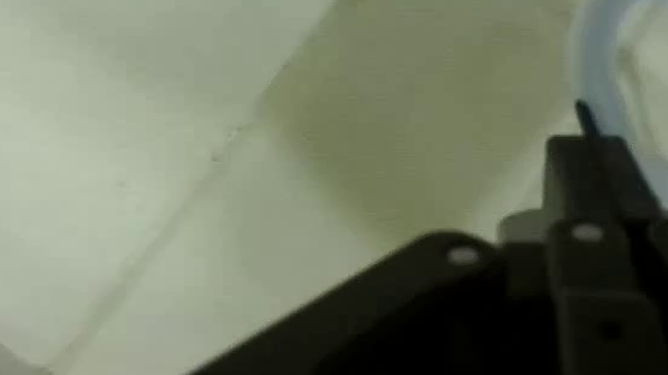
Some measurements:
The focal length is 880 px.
please estimate depth for point (331, 231)
[A] 264 mm [B] 100 mm [C] 162 mm [D] 429 mm
-> A
please estimate depth for point (342, 125)
[A] 268 mm [B] 139 mm
-> A
please estimate depth for point (126, 51)
[A] 257 mm [B] 119 mm
-> A
please estimate depth for point (218, 322)
[A] 433 mm [B] 255 mm [C] 735 mm [D] 1248 mm
-> B
please estimate depth for point (315, 233)
[A] 900 mm [B] 142 mm [C] 263 mm [D] 486 mm
-> C
please estimate depth for point (120, 315)
[A] 250 mm [B] 596 mm [C] 386 mm [D] 920 mm
-> A
how far apart point (126, 23) and point (342, 125)
[A] 32 mm [B] 69 mm
-> B
